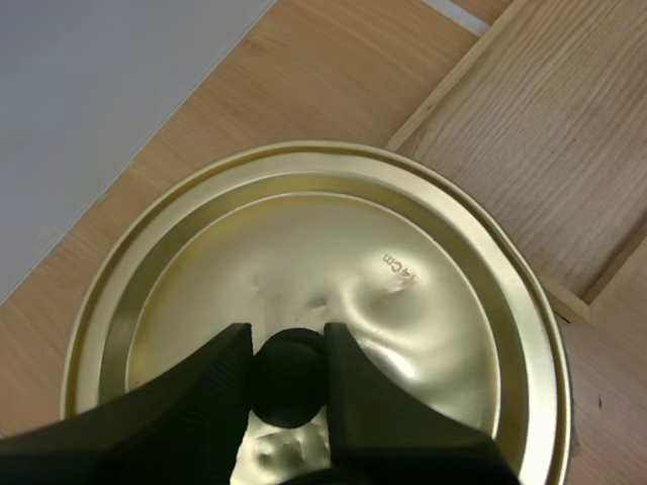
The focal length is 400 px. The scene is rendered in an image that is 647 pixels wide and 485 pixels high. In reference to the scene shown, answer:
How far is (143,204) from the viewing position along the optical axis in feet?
0.946

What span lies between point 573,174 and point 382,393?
9.46 inches

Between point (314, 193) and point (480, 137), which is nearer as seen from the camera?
point (314, 193)

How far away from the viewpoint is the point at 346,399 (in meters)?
0.071

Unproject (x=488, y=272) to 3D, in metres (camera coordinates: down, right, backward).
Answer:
(0.010, 0.053, -0.131)

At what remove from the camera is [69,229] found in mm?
291

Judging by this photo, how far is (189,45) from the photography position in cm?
30.5

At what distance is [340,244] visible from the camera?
0.469 feet

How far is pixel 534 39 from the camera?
0.877ft

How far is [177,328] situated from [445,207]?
10.5 cm

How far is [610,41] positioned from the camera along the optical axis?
262mm

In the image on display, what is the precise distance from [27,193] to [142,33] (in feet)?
0.506

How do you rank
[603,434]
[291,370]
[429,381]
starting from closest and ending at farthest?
[291,370]
[429,381]
[603,434]

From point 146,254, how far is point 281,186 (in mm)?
54

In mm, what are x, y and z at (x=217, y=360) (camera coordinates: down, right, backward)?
(28, -26, -92)

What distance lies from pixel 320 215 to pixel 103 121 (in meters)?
0.249

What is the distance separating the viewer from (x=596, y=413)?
234mm

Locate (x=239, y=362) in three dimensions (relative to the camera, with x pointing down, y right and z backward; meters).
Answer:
(0.032, -0.024, -0.105)

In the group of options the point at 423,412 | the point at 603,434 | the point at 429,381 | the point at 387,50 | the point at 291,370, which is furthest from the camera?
the point at 387,50

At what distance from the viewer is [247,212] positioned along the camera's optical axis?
14.8 centimetres

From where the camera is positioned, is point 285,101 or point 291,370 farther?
point 285,101

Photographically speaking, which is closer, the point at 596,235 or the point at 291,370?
the point at 291,370

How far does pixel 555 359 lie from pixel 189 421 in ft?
0.347
